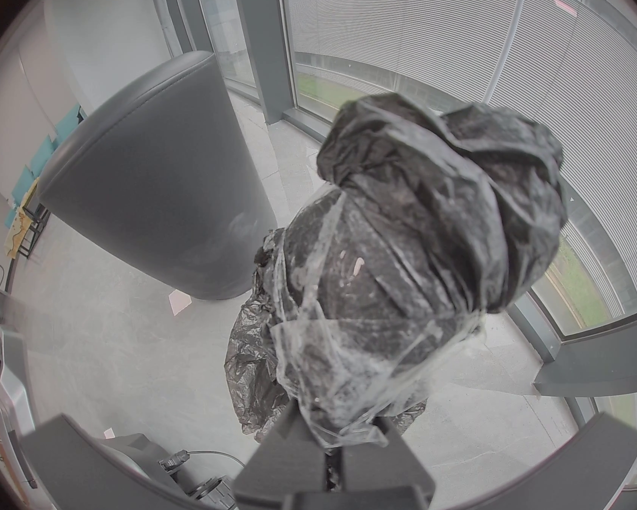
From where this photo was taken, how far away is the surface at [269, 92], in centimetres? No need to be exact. From where the picture was taken, the surface at [269, 92] is about 73 centimetres away.
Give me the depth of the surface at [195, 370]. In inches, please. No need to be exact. From the viewpoint of this photo, the surface at [195, 370] is 16 inches away.
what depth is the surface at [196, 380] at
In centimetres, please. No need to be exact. Measured from the camera, the surface at [196, 380] is 39 centimetres away.
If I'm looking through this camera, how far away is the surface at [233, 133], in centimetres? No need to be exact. The depth of the surface at [233, 133] is 23 centimetres.
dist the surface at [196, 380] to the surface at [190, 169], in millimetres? The distance of the surface at [196, 380] from the surface at [190, 169] is about 480 millimetres.
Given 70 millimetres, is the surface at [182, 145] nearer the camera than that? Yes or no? No
